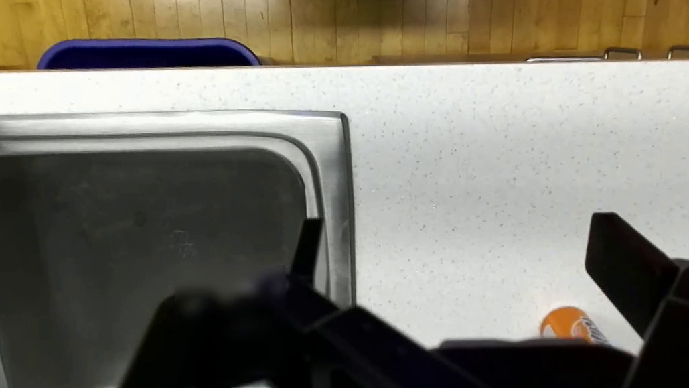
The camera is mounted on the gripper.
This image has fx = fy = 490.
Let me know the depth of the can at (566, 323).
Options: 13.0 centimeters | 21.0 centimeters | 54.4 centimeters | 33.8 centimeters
54.4 centimeters
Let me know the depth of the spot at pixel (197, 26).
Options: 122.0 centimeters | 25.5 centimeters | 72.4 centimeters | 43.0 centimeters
122.0 centimeters
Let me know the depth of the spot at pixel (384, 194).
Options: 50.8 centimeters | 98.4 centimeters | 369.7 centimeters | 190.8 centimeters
50.8 centimeters
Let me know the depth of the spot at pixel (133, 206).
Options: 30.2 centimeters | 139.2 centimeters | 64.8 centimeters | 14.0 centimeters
64.8 centimeters
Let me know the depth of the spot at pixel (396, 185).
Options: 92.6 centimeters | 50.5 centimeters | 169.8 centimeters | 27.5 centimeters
50.5 centimeters
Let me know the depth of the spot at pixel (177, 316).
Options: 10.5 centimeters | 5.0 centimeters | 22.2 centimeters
10.5 centimeters
